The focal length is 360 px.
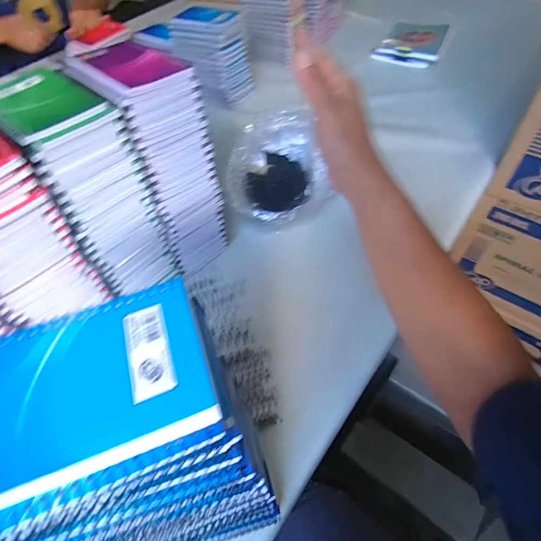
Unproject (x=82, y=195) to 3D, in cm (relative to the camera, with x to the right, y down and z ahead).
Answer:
(-19.0, -7.6, 36.5)

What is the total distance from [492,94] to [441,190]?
807 millimetres

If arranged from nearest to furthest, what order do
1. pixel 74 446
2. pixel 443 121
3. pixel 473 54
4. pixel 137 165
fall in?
1. pixel 74 446
2. pixel 137 165
3. pixel 473 54
4. pixel 443 121

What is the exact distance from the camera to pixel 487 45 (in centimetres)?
110.0

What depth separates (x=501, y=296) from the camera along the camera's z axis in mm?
854

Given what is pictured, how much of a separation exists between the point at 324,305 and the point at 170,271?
234mm

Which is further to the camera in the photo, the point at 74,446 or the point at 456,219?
the point at 456,219

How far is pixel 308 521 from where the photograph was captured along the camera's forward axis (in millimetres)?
495

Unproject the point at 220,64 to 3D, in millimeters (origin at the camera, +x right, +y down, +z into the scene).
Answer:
(-108, -443, 778)

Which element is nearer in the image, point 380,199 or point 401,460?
point 380,199

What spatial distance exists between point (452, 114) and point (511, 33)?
0.898ft

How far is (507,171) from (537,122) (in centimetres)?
10.1

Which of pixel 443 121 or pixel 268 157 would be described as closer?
pixel 268 157

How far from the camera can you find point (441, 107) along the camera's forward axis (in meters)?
1.29

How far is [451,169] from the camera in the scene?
0.61 metres

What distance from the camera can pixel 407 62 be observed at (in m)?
0.93

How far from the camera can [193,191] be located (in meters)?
0.48

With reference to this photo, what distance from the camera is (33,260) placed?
35.6 cm

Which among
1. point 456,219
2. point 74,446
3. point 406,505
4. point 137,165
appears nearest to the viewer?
point 74,446

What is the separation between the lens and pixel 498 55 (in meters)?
1.09

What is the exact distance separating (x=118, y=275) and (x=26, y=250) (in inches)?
4.58

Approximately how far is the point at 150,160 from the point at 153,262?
0.14 meters

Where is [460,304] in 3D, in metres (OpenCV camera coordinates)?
(0.152, 0.027, 0.288)
